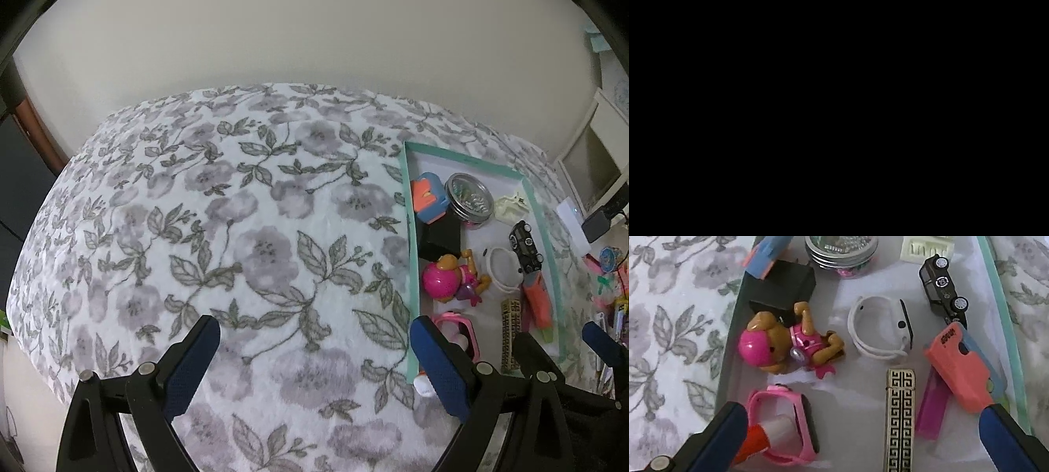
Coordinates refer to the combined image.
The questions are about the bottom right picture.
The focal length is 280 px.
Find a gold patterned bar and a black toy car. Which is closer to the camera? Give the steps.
Gold patterned bar: at (900, 425), depth ~ 18.7 cm
Black toy car: at (943, 288), depth ~ 22.8 cm
Compare the depths: 18.7 < 22.8
Closer to the camera: gold patterned bar
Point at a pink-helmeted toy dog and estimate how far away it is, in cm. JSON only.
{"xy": [783, 345], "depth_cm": 20.2}
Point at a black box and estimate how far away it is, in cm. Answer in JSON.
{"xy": [783, 285], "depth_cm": 22.5}
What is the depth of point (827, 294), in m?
0.256
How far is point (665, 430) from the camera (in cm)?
18.9
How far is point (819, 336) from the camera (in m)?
0.214
